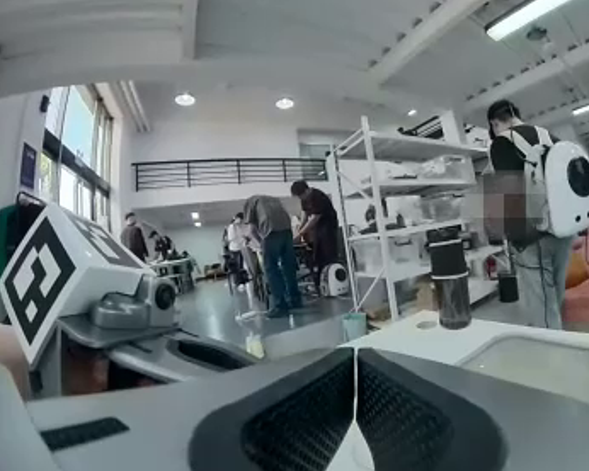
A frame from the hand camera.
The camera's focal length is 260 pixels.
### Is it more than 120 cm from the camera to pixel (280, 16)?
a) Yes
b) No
a

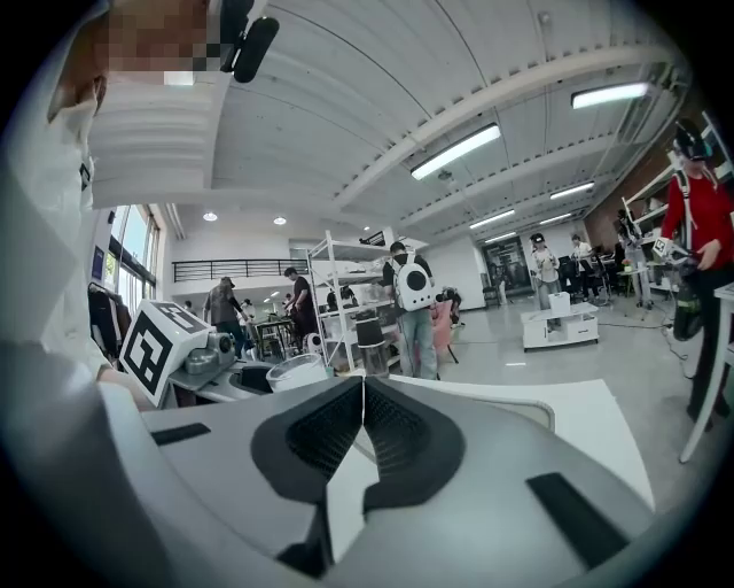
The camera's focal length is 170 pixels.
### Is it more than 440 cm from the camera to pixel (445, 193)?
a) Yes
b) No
b

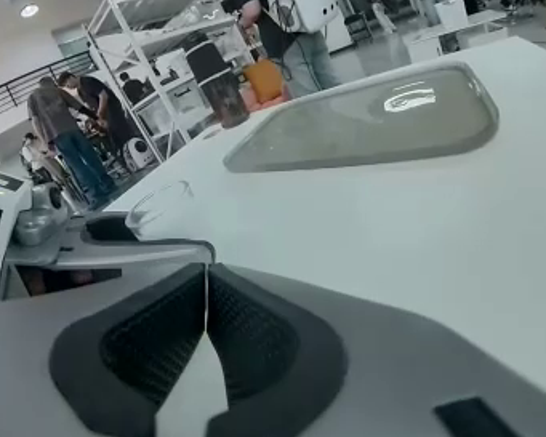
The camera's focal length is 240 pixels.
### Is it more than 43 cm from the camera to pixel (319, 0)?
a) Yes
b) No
a

